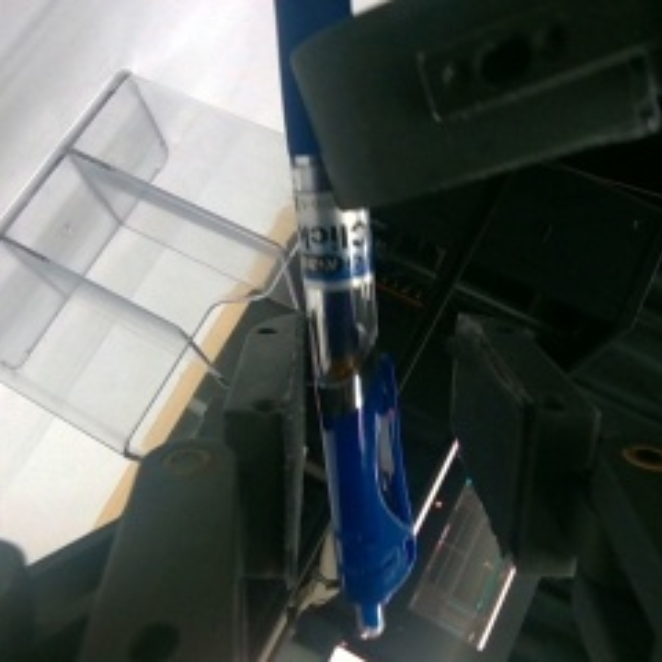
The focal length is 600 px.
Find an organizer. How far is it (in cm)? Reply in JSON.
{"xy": [128, 257], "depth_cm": 20.7}
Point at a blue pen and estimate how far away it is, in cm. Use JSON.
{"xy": [354, 373], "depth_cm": 8.2}
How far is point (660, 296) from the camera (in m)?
2.106
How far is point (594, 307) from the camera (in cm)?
148.7
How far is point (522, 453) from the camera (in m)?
0.077
